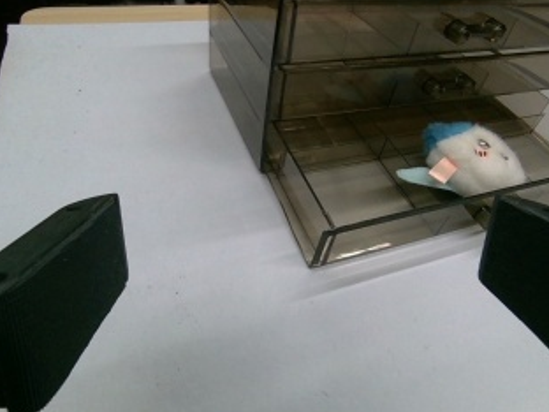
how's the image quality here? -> it's a bit soft and grainy, but the main things are easy to make out.
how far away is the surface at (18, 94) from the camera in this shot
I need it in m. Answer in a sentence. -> I'd say 0.264 meters.
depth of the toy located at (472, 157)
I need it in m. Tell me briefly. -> About 0.206 meters from the camera.
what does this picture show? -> it shows a gripper's view of a tinted clear drawer unit with its bottom drawer open and a little white and blue plush inside.
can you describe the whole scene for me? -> a see-through, smoky grey set of drawers sits on a white surface, with the bottom drawer pulled open. a small white and blue plush toy is resting in the open drawer. two black gripper fingers poke in from the left and right sides.
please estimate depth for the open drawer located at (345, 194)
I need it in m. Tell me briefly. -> Roughly 0.230 meters.
